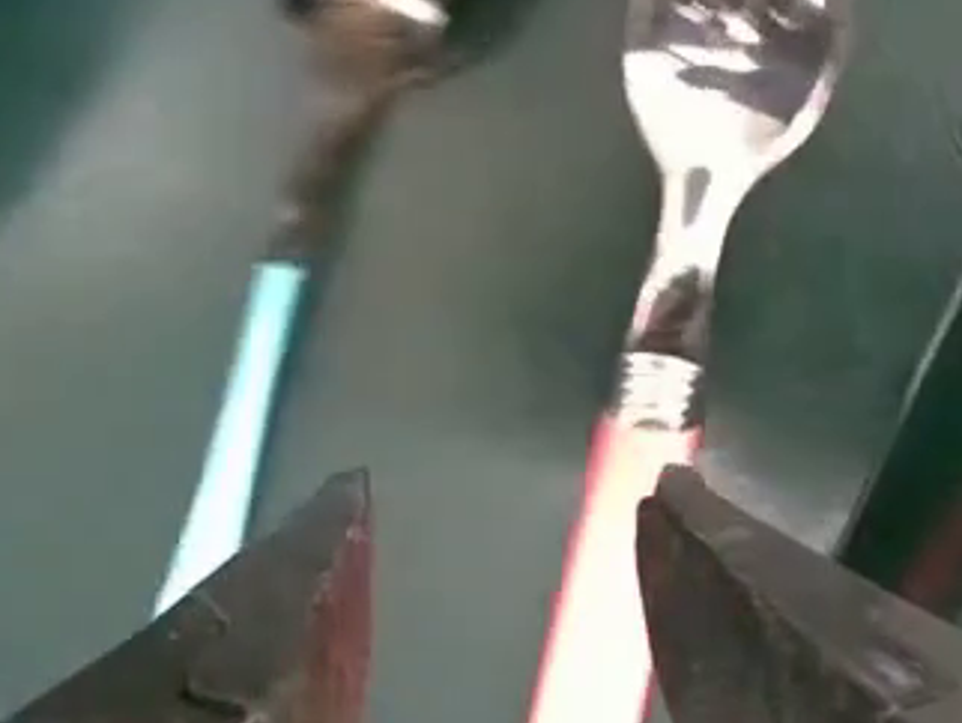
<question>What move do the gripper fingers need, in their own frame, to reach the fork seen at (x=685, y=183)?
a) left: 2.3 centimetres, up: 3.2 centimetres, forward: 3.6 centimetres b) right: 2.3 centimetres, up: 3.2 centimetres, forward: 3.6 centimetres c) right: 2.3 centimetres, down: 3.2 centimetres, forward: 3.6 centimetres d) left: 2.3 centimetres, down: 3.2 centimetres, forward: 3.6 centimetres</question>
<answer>b)</answer>
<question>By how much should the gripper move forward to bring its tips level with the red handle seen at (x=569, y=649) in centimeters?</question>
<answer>2.8 centimetres.</answer>
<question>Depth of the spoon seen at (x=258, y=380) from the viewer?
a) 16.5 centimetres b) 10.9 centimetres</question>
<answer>a)</answer>
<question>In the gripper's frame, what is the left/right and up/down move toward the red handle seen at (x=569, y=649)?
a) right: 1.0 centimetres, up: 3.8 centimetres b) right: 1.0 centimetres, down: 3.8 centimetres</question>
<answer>b)</answer>
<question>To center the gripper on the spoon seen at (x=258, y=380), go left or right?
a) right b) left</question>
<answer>b)</answer>
